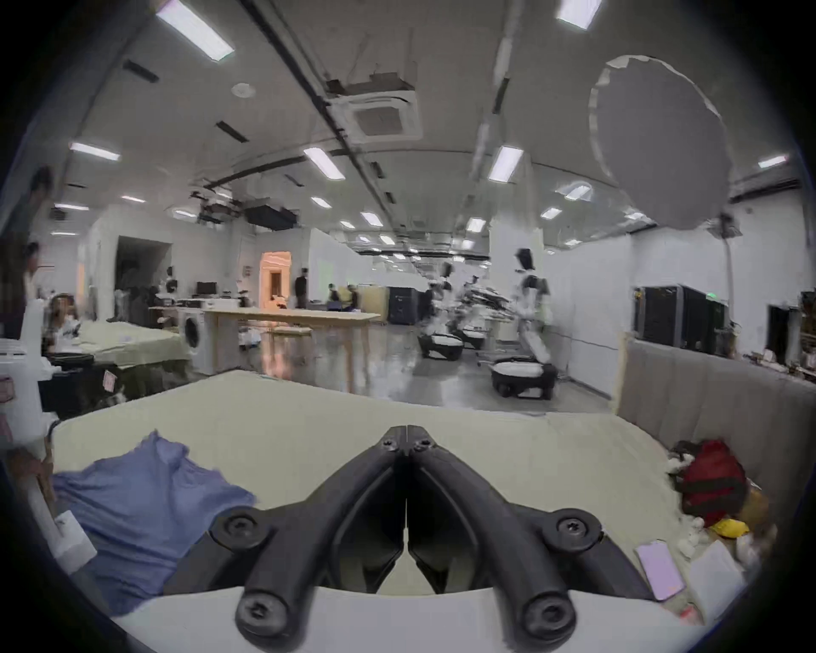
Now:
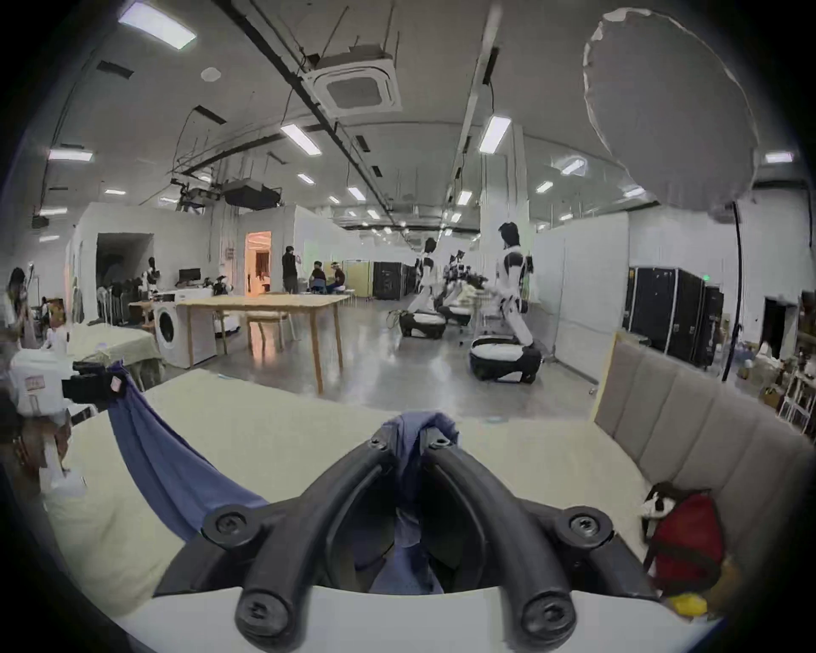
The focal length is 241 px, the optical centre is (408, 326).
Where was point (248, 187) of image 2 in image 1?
[268, 207]
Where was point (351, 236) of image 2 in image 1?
[364, 261]
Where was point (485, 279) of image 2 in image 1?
[504, 300]
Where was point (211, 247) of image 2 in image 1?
[229, 262]
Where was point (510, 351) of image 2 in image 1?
[530, 368]
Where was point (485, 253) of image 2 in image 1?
[497, 279]
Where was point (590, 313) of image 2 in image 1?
[599, 331]
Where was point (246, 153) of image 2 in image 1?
[265, 173]
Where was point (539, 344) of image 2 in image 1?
[554, 364]
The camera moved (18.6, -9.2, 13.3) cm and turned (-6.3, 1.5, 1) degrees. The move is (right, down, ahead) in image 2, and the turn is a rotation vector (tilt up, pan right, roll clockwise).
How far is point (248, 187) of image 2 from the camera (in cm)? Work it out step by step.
Match in image 1: (268, 207)
Lens distortion: too large to triangulate
Estimated depth ≈ 464.1 cm
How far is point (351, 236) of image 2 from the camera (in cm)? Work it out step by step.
Match in image 1: (364, 261)
Lens distortion: small
Corrected for the turn = (364, 261) rotated by (6.3, -1.5, -1) degrees = (354, 232)
Disparity in y = 232 - 236 = -4 px, too small to triangulate
Estimated depth ≈ 794.7 cm
